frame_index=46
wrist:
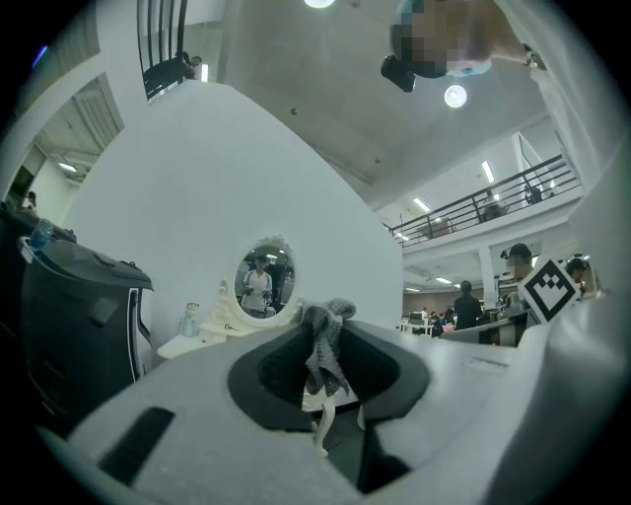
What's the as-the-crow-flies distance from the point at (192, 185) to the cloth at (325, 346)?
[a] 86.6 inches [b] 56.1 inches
b
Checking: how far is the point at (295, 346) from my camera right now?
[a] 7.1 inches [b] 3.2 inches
b
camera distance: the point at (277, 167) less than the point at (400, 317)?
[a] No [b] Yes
b
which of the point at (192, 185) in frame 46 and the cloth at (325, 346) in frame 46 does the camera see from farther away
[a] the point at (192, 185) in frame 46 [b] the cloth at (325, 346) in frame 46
a
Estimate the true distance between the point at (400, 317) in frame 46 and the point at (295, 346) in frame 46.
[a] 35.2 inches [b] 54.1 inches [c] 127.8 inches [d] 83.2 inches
d
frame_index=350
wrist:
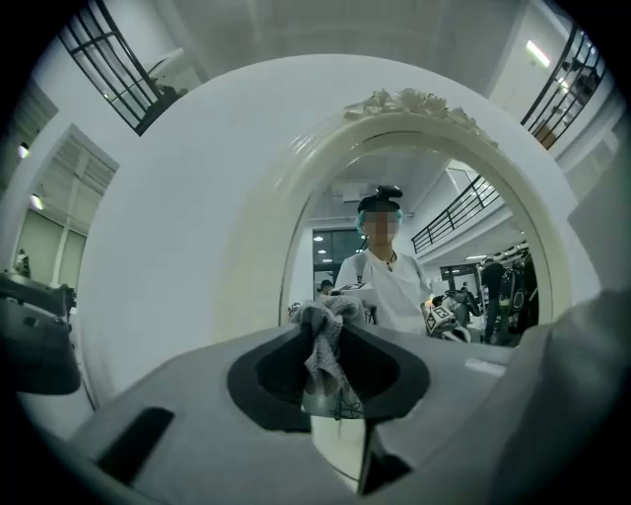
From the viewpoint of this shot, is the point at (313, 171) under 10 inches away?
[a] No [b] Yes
b
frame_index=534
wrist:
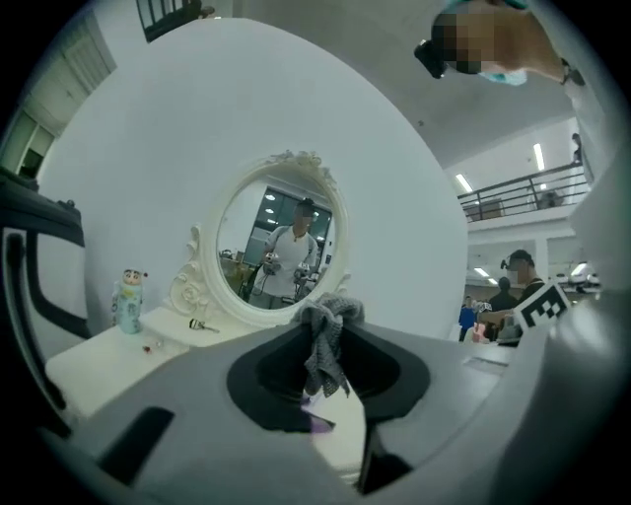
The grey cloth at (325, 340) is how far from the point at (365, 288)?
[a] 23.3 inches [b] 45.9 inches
a
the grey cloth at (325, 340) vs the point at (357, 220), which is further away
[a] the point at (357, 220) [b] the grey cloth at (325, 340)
a
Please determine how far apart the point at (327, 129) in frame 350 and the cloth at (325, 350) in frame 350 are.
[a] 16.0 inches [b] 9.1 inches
b
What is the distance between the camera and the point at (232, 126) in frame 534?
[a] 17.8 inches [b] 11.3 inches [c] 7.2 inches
a
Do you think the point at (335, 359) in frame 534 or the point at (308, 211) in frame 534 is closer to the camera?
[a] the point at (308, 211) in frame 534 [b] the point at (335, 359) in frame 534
b
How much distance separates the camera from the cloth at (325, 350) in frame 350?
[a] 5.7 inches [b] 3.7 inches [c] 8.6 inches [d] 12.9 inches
b
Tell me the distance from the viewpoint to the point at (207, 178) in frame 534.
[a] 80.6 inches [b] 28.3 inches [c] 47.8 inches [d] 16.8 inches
d
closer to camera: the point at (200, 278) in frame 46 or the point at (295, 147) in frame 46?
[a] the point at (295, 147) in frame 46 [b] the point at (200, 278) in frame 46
b
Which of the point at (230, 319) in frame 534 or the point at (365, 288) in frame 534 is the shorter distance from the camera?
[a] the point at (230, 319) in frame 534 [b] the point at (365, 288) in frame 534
a
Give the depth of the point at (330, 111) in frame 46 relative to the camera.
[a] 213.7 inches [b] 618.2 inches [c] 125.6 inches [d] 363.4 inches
c
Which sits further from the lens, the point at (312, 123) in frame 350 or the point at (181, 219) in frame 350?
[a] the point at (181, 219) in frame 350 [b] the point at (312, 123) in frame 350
b
